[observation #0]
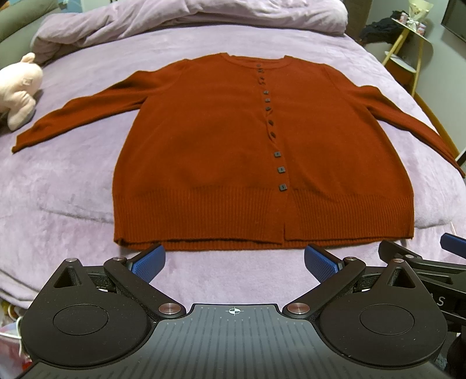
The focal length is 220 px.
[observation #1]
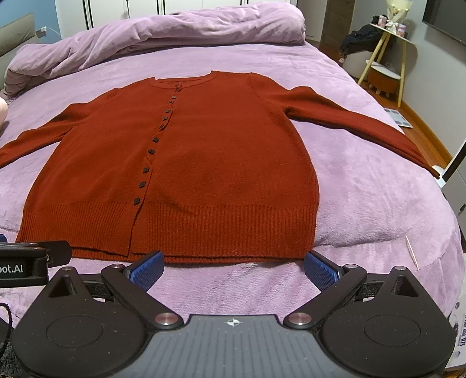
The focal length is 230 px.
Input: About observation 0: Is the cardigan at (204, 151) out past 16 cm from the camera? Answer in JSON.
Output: {"estimate": true}
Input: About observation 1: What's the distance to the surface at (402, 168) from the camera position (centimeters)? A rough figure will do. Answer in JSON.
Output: {"estimate_cm": 34}
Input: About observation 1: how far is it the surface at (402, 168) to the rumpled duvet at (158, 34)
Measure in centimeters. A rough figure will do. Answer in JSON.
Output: {"estimate_cm": 99}
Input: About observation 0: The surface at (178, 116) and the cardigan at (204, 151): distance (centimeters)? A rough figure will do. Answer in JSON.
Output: {"estimate_cm": 10}
